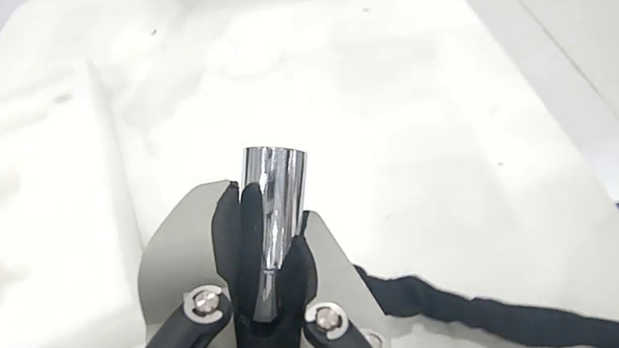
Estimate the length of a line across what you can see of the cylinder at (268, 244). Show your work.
True size ~ 5.1 cm
Opposite edges: (264, 321), (275, 147)
Size in pixels = sqrt((275 - 264)**2 + (321 - 147)**2) = 174 px
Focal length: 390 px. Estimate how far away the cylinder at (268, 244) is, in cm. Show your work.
Distance from the camera = focal length * true size / size in pixels = 390 * 5.1 / 174 = 11.4 cm
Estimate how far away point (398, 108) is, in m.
0.337
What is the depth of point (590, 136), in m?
1.032
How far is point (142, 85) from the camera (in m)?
0.411
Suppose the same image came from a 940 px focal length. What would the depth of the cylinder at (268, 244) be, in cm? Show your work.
Distance from the camera = focal length * true size / size in pixels = 940 * 5.1 / 174 = 27.6 cm
